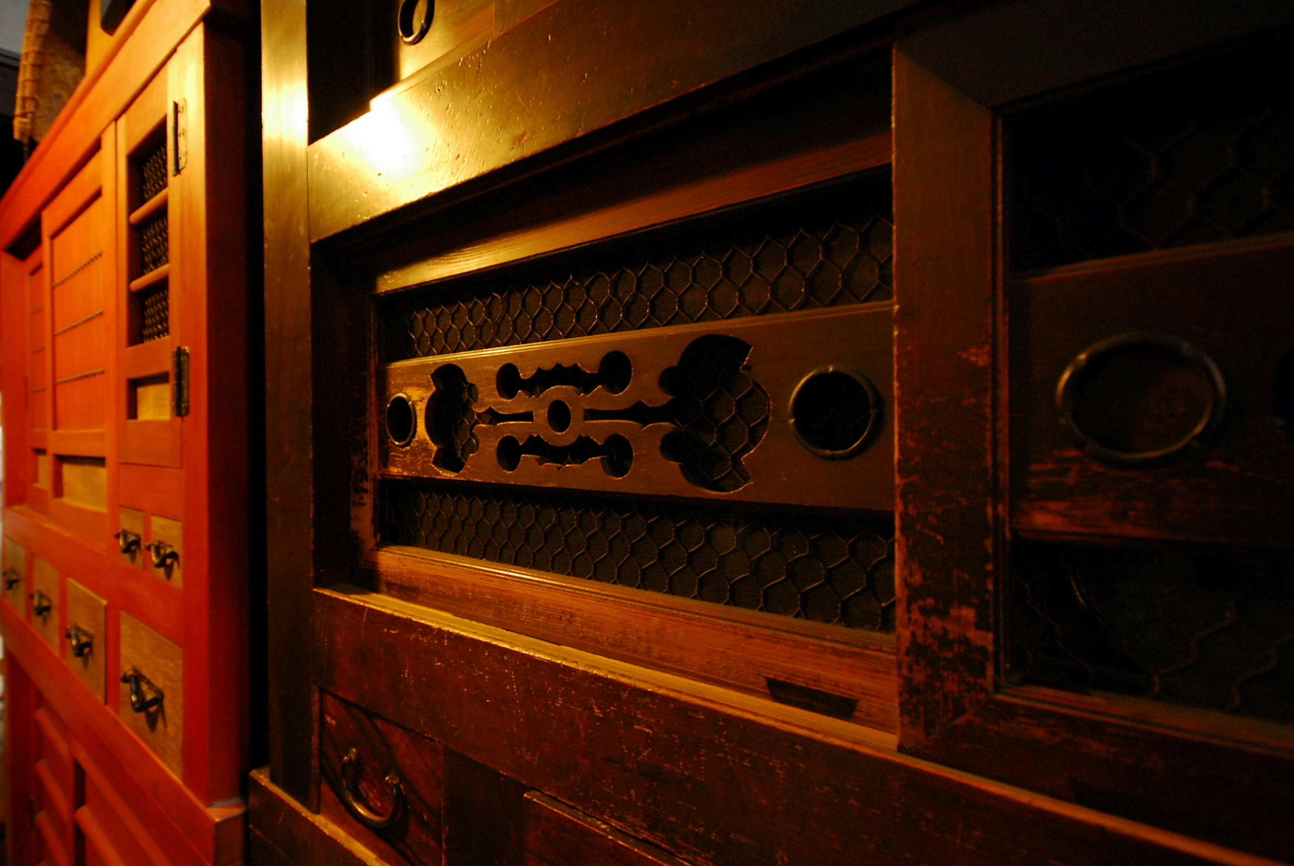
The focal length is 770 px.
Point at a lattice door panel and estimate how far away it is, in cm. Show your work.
Pixel: (661, 412)
Endpoints: (378, 427), (890, 396)
Size in the image = sqrt((890 - 378)^2 + (427 - 396)^2) = 513 px
True size: about 36.2 cm
Distance = focal length * true size / size in the image = 770 * 36.2 / 513 = 54.3 cm
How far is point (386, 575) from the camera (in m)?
0.75
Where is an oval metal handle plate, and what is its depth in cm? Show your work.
Pixel: (1153, 343)
Endpoints: (1056, 401), (1226, 391)
Size in the image = sqrt((1226 - 1056)^2 + (401 - 391)^2) = 170 px
True size: about 7.8 cm
Distance = focal length * true size / size in the image = 770 * 7.8 / 170 = 35.3 cm
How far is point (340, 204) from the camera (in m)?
0.70
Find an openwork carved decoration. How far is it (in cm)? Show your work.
Pixel: (663, 412)
Endpoints: (383, 404), (880, 408)
Size in the image = sqrt((880 - 383)^2 + (408 - 404)^2) = 497 px
True size: about 34.8 cm
Distance = focal length * true size / size in the image = 770 * 34.8 / 497 = 53.9 cm
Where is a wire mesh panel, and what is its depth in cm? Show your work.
Pixel: (663, 548)
Endpoints: (387, 509), (892, 579)
Size in the image = sqrt((892 - 387)^2 + (579 - 509)^2) = 510 px
True size: about 36.7 cm
Distance = focal length * true size / size in the image = 770 * 36.7 / 510 = 55.4 cm
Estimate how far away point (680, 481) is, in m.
0.53
